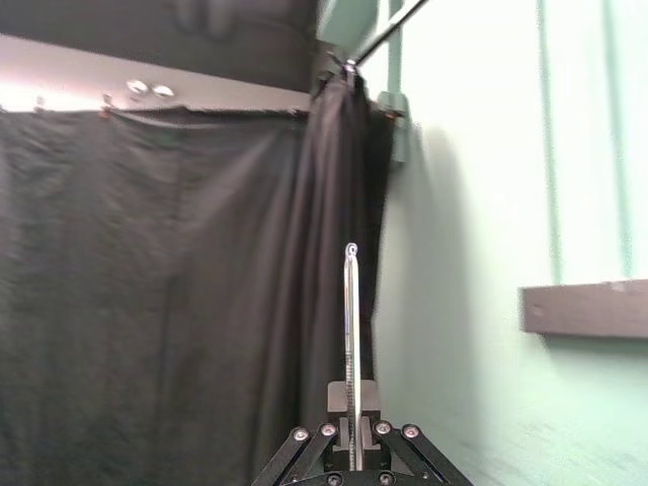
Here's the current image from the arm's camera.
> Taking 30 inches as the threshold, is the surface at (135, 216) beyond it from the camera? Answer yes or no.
yes
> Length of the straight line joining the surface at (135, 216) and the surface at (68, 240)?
237 millimeters
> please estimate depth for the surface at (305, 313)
1081 millimeters
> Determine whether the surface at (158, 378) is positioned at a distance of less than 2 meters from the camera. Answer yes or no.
yes
